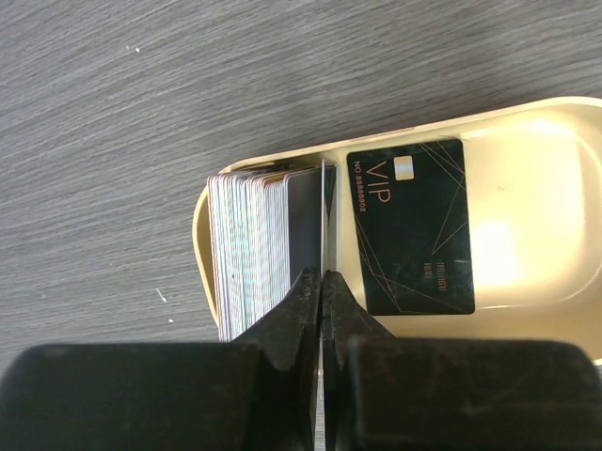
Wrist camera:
### Depth-wise, how much farther is the spot at [82, 47] than the spot at [249, 287], in metres?
0.091

### Depth-wise, how much farther is the spot at [149, 307] than the spot at [376, 264], in metres?
0.066

### Please determine how far apart the spot at [249, 287] and the spot at [410, 295] are. Measure in metres.
0.091

### For this image, determine the depth of the spot at [410, 295]. Measure in metres.
0.200

### Find the distance between the spot at [388, 124] and the camera. Measure in metres.
0.193

### Estimate the camera's range to the spot at [455, 242]. Measure in metres.
0.186

